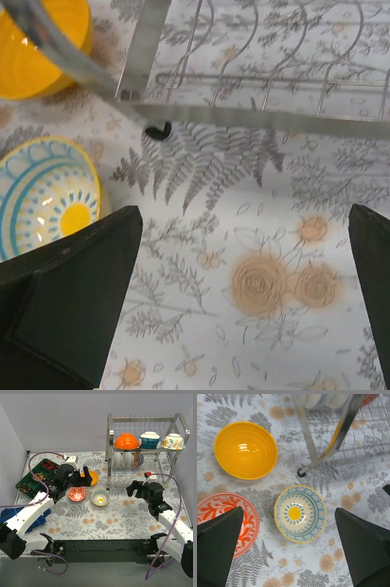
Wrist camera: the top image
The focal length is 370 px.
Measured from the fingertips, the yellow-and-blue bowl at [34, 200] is 25.4 cm away.
